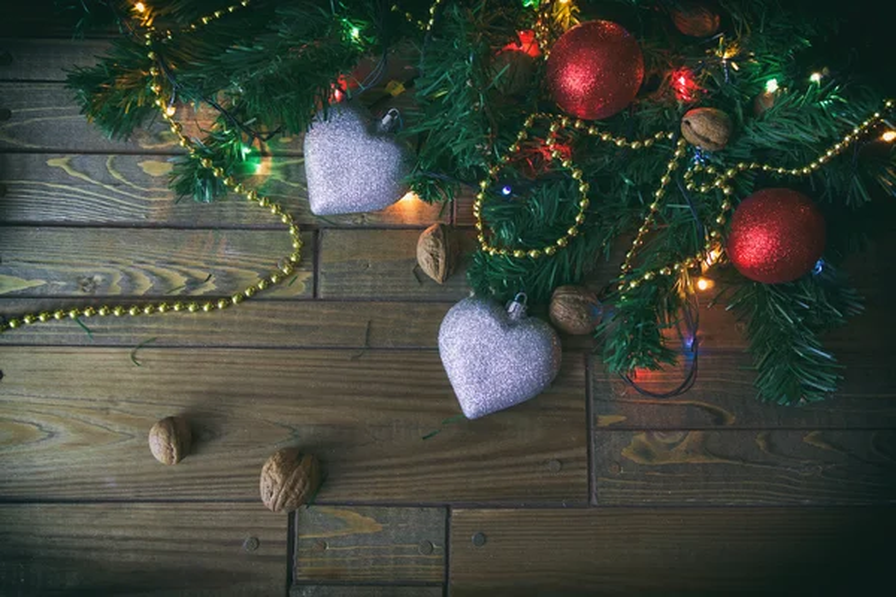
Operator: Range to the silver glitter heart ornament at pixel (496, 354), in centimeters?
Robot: About 56.0 cm
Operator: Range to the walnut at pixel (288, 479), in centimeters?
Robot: About 56.2 cm
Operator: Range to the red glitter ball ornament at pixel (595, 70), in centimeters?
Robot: About 51.1 cm
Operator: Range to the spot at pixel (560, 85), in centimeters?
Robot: About 52.2 cm
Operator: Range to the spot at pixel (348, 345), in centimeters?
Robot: About 59.5 cm
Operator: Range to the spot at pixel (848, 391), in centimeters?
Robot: About 60.4 cm
